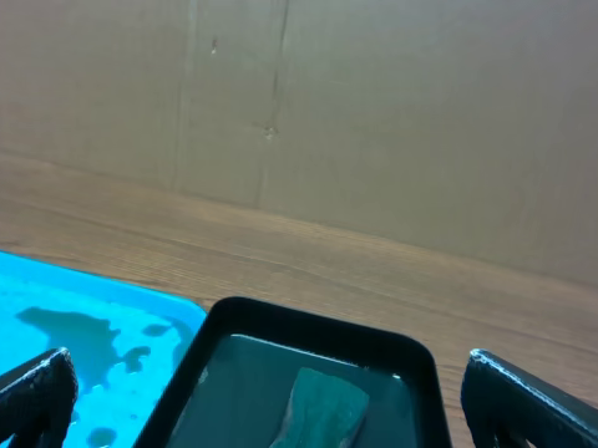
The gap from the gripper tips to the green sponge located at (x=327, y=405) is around 213mm.
